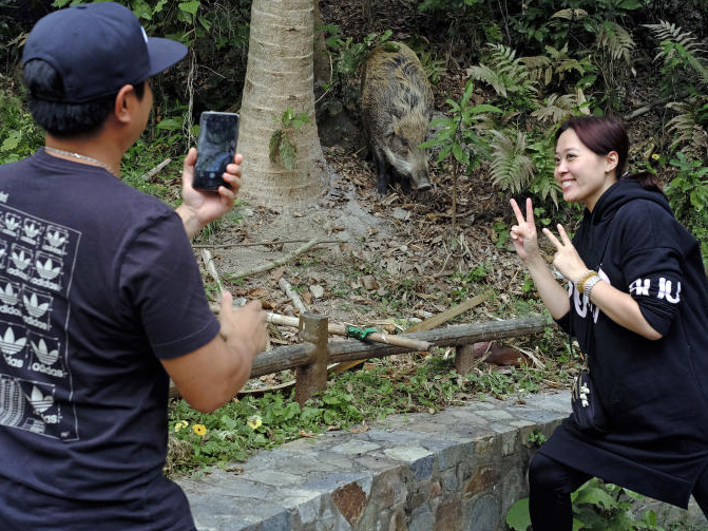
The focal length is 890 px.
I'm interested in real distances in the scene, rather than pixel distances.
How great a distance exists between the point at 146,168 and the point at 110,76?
5.83 metres

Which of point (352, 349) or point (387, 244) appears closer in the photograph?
point (352, 349)

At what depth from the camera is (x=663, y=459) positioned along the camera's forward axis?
3465mm

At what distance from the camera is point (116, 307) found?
174cm

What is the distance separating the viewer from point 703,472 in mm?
3421

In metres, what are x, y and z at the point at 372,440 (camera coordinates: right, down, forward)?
(0.10, 0.92, 4.63)

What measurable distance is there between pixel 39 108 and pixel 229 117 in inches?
21.4

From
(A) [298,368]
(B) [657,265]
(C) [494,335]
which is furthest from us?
(C) [494,335]

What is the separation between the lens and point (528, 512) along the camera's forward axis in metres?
4.85

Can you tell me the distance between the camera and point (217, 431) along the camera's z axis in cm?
438

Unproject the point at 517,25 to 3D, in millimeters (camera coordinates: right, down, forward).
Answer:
(1731, -2536, 9378)

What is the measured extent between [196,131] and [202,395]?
616cm

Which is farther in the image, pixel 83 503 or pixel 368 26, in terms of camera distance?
pixel 368 26

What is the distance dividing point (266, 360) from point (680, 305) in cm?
203

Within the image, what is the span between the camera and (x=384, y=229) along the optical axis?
24.8ft

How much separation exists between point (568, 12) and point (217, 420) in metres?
6.32

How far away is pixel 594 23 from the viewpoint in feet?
29.9

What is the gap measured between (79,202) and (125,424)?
0.47 metres

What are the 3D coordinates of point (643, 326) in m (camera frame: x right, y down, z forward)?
(1.06, 0.23, 3.27)

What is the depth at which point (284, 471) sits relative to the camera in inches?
161

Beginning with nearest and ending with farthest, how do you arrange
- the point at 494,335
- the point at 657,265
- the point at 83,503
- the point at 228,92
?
1. the point at 83,503
2. the point at 657,265
3. the point at 494,335
4. the point at 228,92

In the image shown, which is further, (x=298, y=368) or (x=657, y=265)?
(x=298, y=368)

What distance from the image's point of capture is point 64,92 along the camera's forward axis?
1792 millimetres
